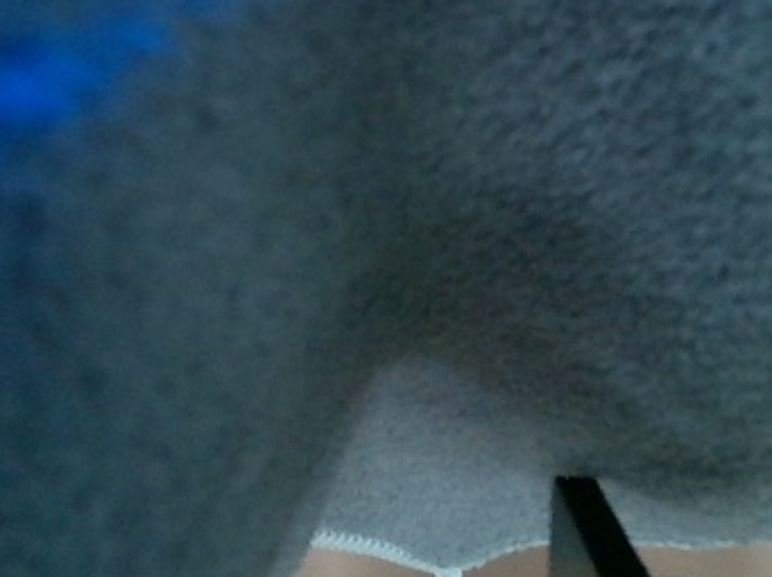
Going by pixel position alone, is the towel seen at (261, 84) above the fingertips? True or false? true
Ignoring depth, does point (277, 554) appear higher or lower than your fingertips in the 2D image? lower
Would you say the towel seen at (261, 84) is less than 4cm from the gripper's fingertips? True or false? false
